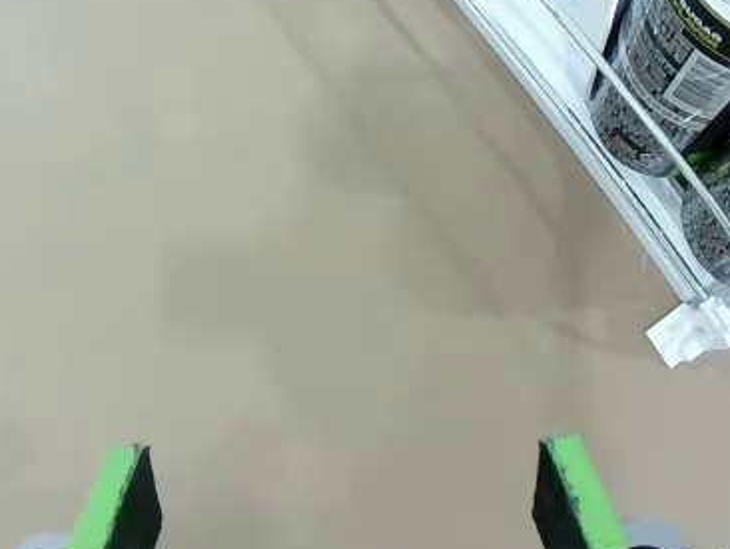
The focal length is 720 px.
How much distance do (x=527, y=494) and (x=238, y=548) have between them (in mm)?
111

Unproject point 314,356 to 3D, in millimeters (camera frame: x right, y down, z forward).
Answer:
(-19, 31, 267)

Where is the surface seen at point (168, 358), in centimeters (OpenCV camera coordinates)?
(-7.6, 3.3, 27.2)

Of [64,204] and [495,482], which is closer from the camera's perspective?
[495,482]

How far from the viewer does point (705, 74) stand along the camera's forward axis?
0.535 feet

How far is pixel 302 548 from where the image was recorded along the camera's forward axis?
25.9 cm

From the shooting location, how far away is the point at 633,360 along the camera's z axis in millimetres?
255

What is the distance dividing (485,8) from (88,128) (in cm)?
17.3

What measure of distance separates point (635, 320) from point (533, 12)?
126 millimetres

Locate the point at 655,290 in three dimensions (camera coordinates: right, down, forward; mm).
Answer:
(110, 7, 257)

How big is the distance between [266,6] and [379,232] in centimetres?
10.8

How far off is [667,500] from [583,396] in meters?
0.054

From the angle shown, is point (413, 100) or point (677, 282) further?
point (413, 100)

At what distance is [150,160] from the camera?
28.2cm

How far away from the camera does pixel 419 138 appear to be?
27.2 centimetres

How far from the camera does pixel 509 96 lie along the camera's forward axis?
271 millimetres

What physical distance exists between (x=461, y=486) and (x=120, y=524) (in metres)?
0.166

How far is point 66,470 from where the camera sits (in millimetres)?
270

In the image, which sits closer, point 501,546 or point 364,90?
point 501,546

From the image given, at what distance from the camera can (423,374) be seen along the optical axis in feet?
0.860

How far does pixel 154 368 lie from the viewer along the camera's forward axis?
27.2cm
